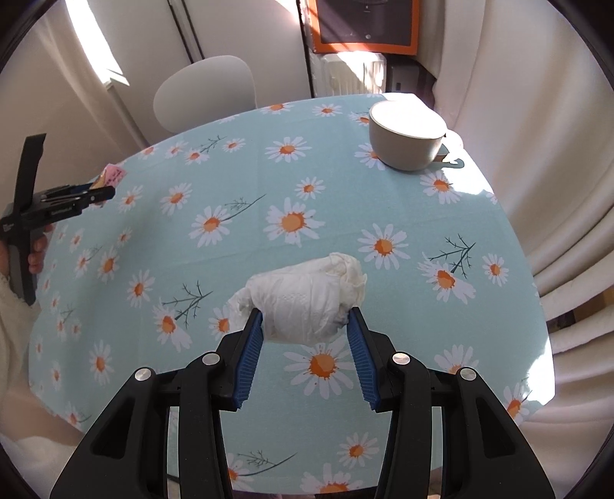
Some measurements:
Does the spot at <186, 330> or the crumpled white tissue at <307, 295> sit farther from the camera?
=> the spot at <186, 330>
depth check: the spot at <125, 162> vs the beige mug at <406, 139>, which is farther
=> the spot at <125, 162>
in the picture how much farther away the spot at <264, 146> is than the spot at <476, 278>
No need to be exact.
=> 138 mm
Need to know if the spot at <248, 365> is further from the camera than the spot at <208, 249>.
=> no
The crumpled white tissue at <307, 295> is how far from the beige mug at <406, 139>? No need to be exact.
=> 220 mm
